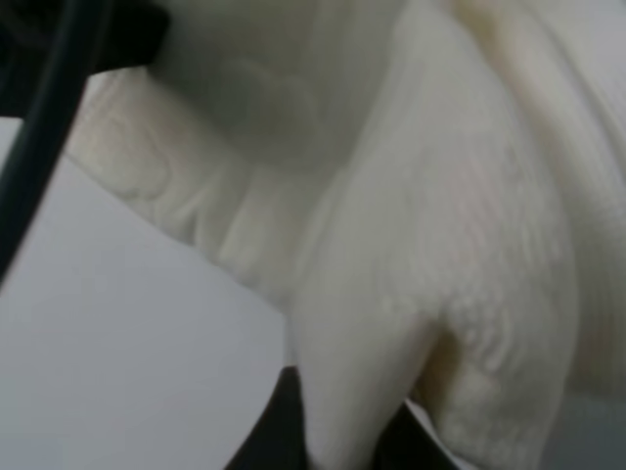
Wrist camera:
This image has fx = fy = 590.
Compared with the surface at (x=185, y=417), is the surface at (x=37, y=364) closer to the camera?
=> no
Compared with the surface at (x=275, y=330), is the surface at (x=133, y=450) closer to the camera?
=> no
Checking: how far is the surface at (x=216, y=378) from my camera right now? Use a full sentence.
=> The z-distance from the camera to the surface at (x=216, y=378) is 0.225 m.
Tell me the distance from the camera to the surface at (x=171, y=360). Use a full sentence.
=> The surface at (x=171, y=360) sits 0.234 m from the camera.
How far away does the surface at (x=58, y=232) sit from the point where this was shot? Use a full sentence.
=> Measured from the camera, the surface at (x=58, y=232) is 0.252 m away.
